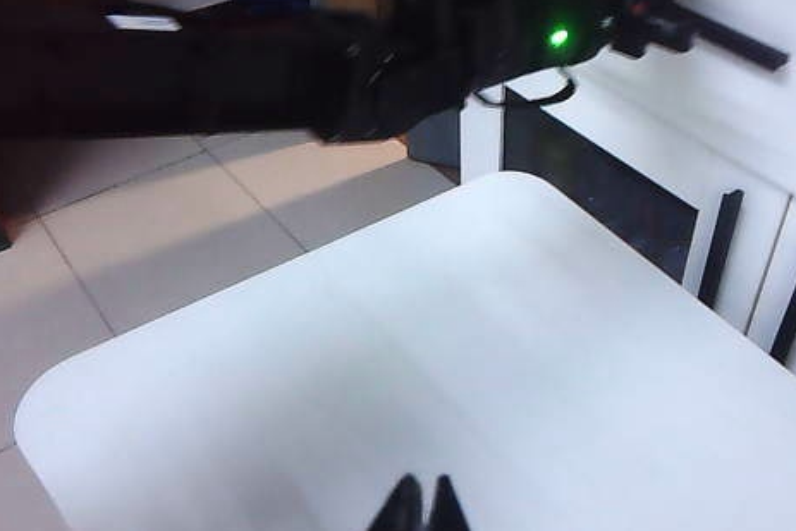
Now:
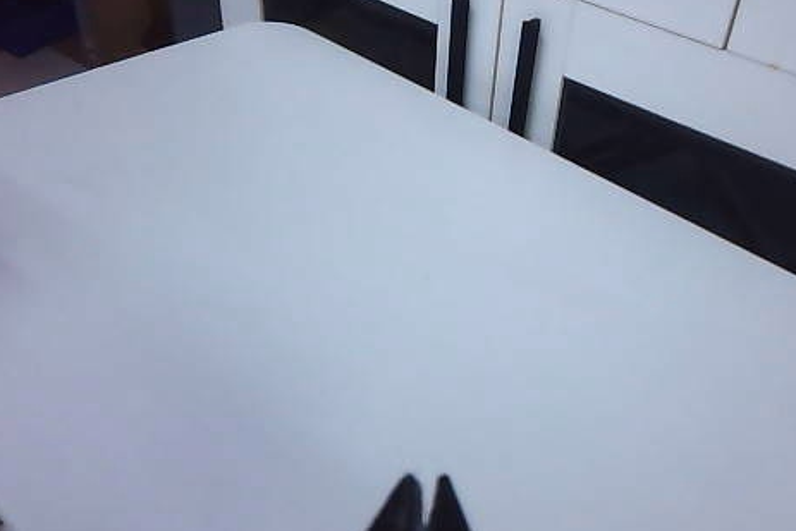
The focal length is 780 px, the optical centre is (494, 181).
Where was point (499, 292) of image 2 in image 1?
out of view
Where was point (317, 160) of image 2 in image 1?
[562, 393]
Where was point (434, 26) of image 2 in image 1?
[694, 211]
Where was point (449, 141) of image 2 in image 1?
[707, 375]
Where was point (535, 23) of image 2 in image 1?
out of view
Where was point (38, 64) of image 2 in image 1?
hidden
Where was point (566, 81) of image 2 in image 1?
out of view
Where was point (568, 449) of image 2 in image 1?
out of view
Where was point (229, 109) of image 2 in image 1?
[473, 305]
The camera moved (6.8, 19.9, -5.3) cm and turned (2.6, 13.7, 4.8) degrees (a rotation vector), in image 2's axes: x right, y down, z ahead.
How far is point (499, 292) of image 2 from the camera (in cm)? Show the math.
In image 1: out of view, so can't triangulate
Depth by eye ≈ 51.3 cm
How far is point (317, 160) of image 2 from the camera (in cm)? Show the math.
In image 1: (562, 393)
Lens distortion: small
With the camera's turn undone = (562, 393) rotated by (-2.6, -13.7, -4.8) degrees = (394, 434)
Shift in y = 434 − 160 = 274 px
Pixels from centre = 434 − 181 = 253 px
Depth = (focal length × move down − pixels from centre × move ahead) ÷ shift = (780 × 19.9 − 253 × (-5.3)) ÷ 274 = (15522 − (-1340.9)) ÷ 274 = 16862.9 ÷ 274 = 61.5 cm
